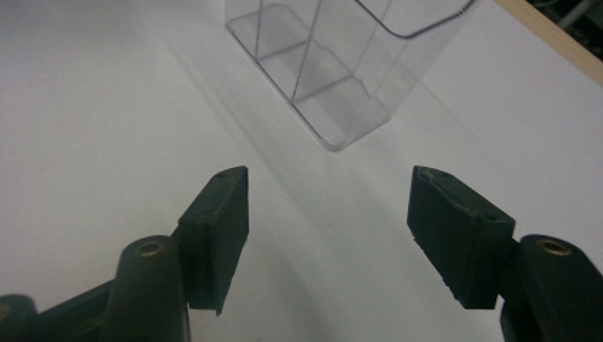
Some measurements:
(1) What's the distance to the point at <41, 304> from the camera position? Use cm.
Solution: 12.7
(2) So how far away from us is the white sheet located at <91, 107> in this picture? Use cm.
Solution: 17.3
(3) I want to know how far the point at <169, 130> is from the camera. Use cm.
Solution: 17.7
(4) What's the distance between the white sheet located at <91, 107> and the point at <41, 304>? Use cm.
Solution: 10.2
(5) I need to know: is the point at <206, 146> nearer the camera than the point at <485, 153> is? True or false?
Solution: True.
